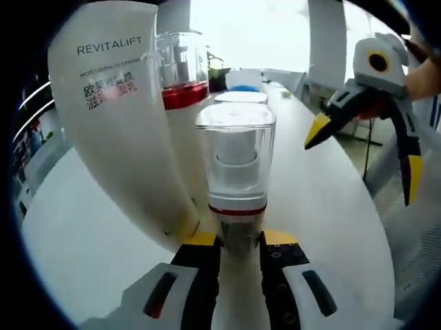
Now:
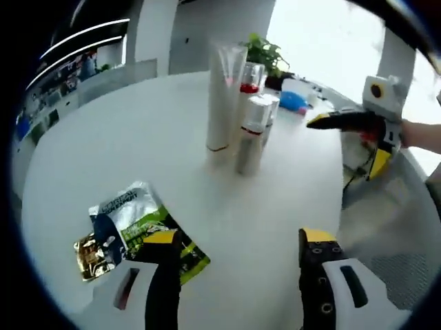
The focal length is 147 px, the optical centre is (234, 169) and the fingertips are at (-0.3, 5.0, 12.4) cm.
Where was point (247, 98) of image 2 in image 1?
[193, 122]
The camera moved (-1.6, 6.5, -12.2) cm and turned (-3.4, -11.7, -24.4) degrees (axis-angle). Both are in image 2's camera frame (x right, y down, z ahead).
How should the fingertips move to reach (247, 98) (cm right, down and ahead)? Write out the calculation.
In image 1: (193, 122)
Lens distortion: small
Corrected for the turn = (193, 122) rotated by (3.4, 11.7, 24.4) degrees = (247, 107)
Disparity in y = 107 - 98 = 9 px, too small to triangulate
Depth ≈ 19.2 cm
Right of the camera ≈ 1.8 cm
Down from the camera ≈ -10.1 cm
Offset = (right, down, depth) - fingertips = (1.8, -10.1, 19.2) - (-0.3, 5.0, 12.4) = (2.1, -15.1, 6.8) cm
Would closing now pinch that exact spot? no
